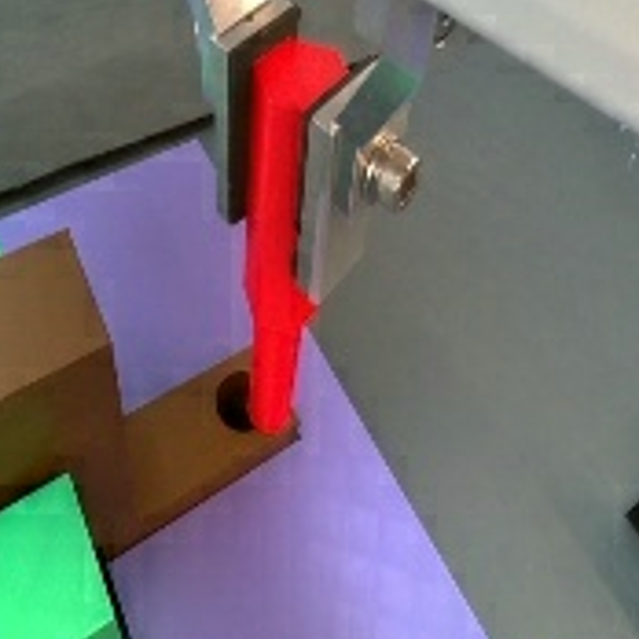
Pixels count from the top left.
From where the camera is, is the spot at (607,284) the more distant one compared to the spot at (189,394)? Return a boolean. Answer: true
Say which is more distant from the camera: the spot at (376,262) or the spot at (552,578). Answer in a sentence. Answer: The spot at (376,262), it's more distant.
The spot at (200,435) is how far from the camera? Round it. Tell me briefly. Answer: 19 centimetres from the camera.
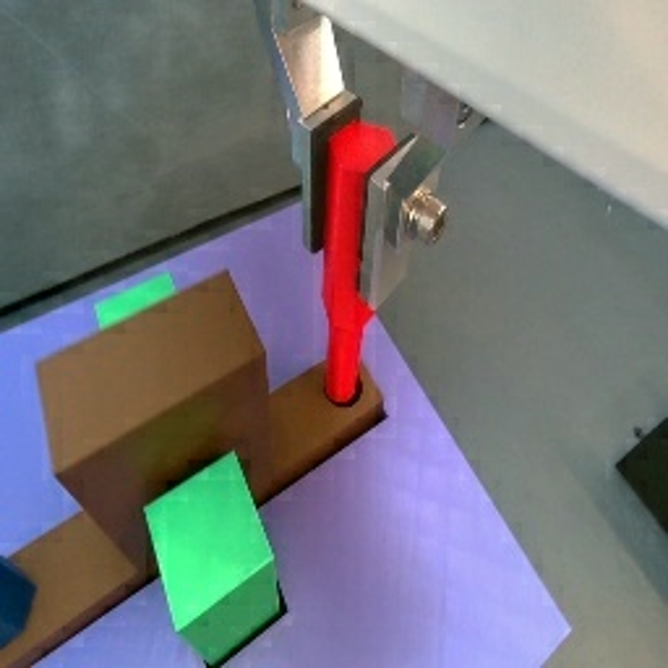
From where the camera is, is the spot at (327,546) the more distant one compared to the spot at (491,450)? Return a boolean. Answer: false
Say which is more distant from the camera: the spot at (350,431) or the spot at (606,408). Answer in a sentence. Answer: The spot at (606,408), it's more distant.
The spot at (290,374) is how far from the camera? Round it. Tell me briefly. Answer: 22 centimetres from the camera.
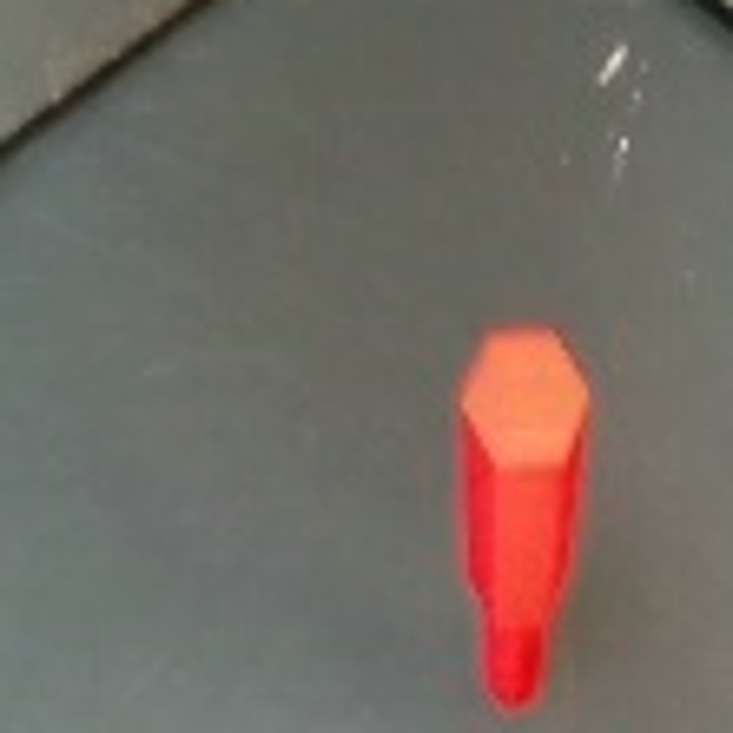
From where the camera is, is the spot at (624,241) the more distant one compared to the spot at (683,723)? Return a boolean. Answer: true
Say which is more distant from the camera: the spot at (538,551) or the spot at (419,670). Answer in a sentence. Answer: The spot at (419,670), it's more distant.
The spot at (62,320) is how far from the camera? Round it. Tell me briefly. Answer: 32 centimetres from the camera.
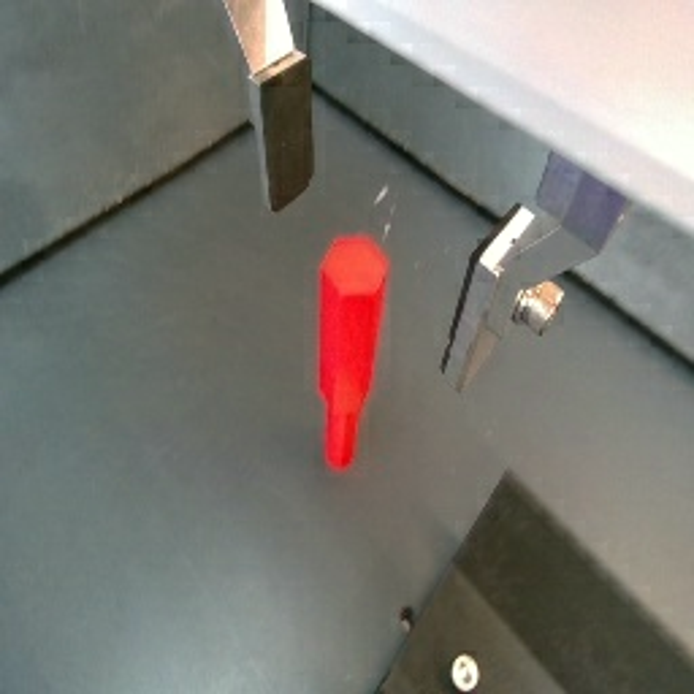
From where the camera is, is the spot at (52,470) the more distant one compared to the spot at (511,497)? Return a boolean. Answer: true
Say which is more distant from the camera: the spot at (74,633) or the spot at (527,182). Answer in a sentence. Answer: The spot at (527,182), it's more distant.
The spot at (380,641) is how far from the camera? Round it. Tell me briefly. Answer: 18 centimetres from the camera.
